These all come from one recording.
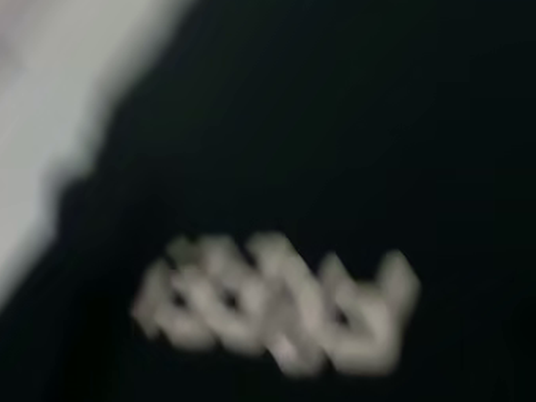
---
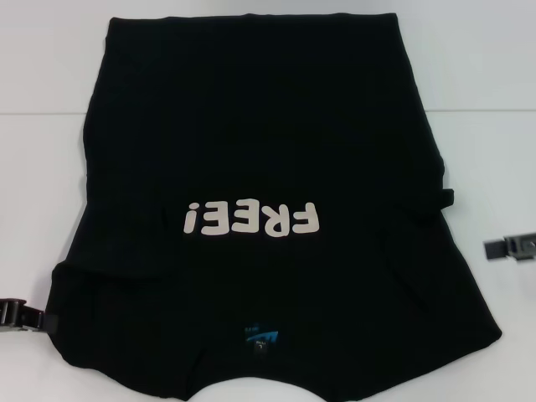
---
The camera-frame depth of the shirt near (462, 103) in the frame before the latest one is 416 mm.
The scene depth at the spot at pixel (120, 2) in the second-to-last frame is 743 mm.
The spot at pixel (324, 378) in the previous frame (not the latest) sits 380 mm from the camera.
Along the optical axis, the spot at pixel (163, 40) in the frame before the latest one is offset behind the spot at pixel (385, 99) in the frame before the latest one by 196 mm.
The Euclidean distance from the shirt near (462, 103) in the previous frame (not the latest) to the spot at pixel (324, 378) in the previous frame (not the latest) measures 136 mm.
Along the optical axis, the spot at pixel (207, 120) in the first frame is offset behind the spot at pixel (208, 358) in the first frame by 119 mm.
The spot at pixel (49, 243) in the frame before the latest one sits 591 mm from the camera.
